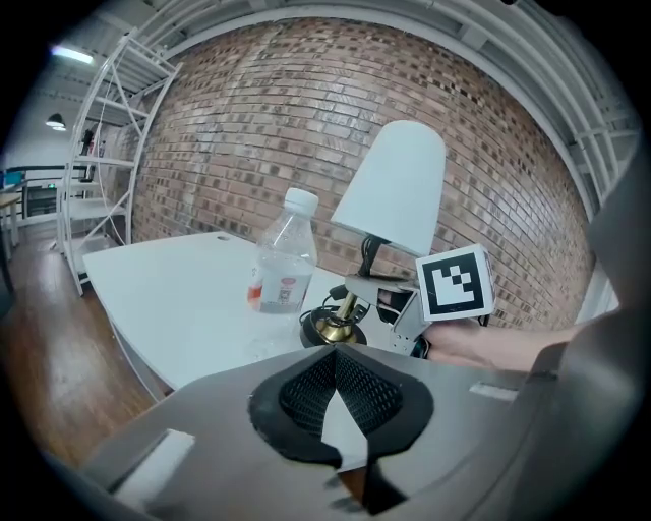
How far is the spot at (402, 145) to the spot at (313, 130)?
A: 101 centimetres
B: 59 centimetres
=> B
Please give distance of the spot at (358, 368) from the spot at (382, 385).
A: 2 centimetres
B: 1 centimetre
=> A
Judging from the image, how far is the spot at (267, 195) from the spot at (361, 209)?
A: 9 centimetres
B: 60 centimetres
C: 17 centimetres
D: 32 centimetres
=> B
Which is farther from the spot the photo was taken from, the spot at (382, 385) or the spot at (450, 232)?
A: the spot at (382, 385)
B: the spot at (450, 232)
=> B
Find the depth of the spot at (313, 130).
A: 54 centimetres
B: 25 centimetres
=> A
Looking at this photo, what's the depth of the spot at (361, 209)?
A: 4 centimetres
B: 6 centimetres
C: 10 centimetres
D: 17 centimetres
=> D
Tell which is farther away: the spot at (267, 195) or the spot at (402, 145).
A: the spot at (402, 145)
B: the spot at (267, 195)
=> B
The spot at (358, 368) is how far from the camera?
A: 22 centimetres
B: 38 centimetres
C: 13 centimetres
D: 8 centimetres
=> D
